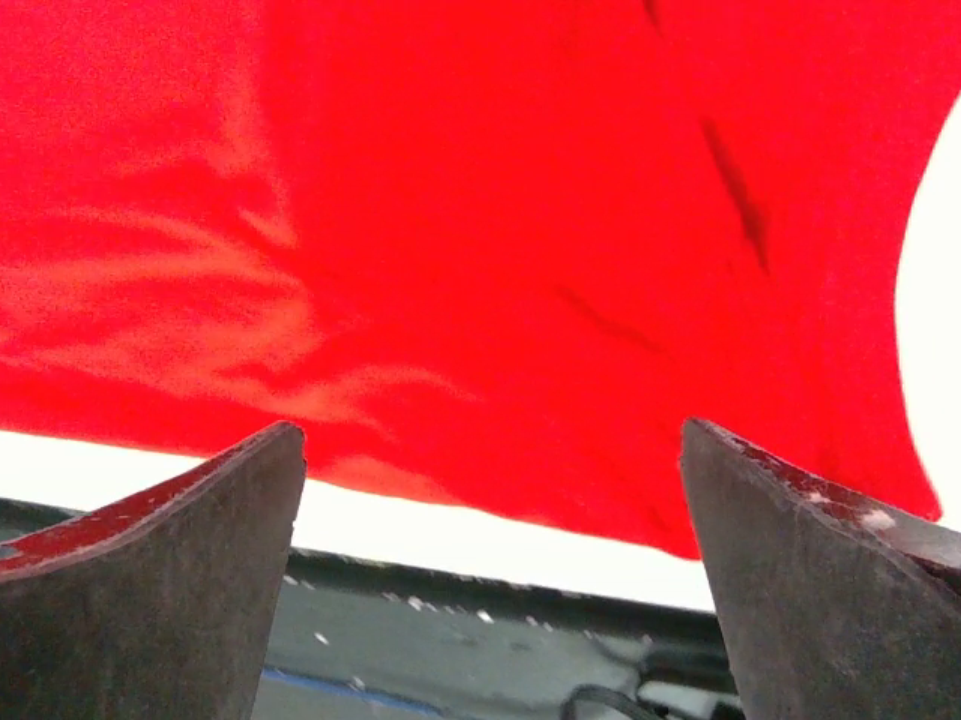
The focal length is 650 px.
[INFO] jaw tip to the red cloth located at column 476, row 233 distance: 3.6 inches
